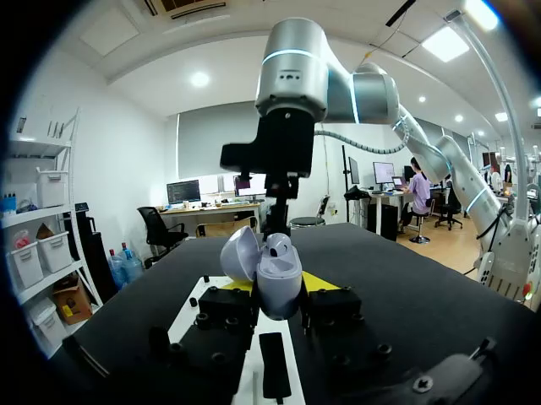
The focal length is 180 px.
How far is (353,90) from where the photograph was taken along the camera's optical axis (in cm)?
22.6

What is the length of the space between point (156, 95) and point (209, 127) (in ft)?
3.68

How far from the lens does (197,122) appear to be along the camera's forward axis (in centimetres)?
265.5

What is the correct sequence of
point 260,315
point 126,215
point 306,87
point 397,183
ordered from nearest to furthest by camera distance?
point 306,87
point 260,315
point 126,215
point 397,183

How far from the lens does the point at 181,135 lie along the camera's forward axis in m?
2.66

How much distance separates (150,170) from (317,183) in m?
2.78

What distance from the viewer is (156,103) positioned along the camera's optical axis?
200.2 cm

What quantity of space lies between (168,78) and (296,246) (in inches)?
100.52

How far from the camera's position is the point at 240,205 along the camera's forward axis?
2.24m

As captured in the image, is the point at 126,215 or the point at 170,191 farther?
the point at 170,191

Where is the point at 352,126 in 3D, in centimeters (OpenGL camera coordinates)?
(130.0, 140.5, -271.5)

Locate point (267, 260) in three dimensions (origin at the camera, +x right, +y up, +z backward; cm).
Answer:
(-0.6, -3.0, -9.4)

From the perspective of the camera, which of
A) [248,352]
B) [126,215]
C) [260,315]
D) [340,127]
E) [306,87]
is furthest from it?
[340,127]

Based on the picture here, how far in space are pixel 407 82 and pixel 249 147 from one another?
3170 millimetres

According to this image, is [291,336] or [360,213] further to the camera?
[360,213]

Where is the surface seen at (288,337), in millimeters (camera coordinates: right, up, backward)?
(11, -152, -165)

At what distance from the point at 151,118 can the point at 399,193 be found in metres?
4.04

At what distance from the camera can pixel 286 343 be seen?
15.4cm

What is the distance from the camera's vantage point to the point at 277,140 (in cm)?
18.7

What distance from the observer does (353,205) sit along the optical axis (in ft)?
9.18

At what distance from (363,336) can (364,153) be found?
3238mm

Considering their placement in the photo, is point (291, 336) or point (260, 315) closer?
point (291, 336)

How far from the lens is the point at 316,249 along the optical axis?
0.46m
